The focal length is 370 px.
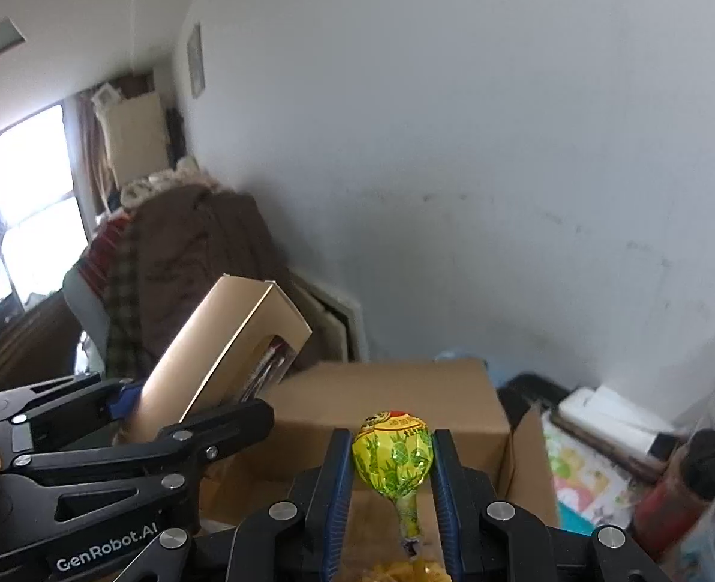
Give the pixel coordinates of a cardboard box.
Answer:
[394, 406]

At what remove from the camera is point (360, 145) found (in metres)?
0.627

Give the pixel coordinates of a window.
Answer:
[27, 214]

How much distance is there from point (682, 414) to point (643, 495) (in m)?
0.101

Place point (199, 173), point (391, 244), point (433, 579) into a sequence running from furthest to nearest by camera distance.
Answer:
point (199, 173)
point (391, 244)
point (433, 579)

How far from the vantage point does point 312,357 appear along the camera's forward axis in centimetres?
80.7

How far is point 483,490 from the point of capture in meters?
0.078

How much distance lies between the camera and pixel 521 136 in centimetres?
35.7

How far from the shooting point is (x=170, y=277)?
0.637m

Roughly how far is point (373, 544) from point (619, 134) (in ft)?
1.378

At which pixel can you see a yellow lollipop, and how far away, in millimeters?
(394, 457), 97 millimeters

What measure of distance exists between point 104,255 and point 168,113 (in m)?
2.352

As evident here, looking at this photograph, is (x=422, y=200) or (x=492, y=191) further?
(x=422, y=200)

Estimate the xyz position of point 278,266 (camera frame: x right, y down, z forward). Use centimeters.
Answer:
(-17.0, -5.4, 78.4)

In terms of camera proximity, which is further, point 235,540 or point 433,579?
point 433,579

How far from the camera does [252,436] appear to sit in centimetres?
13.7

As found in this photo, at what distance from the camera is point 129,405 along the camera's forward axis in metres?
0.143

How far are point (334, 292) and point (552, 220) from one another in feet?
2.020

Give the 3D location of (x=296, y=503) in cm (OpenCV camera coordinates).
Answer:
(-1.5, 4.8, 7.4)

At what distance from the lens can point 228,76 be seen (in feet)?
3.779
